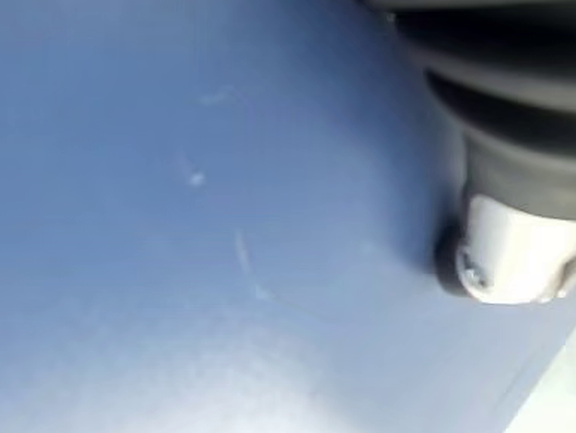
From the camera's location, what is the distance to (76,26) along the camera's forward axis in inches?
2.32

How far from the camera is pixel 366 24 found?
0.271ft

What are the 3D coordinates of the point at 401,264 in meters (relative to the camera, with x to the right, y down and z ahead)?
(0.023, 0.010, 0.099)

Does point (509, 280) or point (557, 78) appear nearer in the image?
point (557, 78)

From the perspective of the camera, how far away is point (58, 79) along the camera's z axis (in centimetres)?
5.9

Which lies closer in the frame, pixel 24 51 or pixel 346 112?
pixel 24 51

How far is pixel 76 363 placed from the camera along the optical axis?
0.068m

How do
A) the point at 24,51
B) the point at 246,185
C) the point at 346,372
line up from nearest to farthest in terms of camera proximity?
the point at 24,51
the point at 246,185
the point at 346,372

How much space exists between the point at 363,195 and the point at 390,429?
0.057 metres

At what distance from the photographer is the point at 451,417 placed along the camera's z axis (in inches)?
4.81

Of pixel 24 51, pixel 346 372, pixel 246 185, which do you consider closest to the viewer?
pixel 24 51

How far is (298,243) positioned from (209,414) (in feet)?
0.111

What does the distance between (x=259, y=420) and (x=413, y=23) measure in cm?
7.3

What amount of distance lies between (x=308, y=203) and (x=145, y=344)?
0.037m

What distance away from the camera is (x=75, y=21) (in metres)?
0.059

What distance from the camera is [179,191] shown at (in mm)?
71

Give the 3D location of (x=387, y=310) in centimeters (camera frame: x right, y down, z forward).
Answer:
(2.0, 2.0, 10.0)

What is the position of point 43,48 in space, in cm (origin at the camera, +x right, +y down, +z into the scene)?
(-3.2, -2.2, 5.7)

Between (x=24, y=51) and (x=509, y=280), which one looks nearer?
(x=24, y=51)

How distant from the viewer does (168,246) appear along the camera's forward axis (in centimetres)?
7.2

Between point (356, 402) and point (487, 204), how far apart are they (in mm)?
50

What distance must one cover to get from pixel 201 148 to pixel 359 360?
0.057 metres

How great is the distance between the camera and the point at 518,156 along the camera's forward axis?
2.71 inches
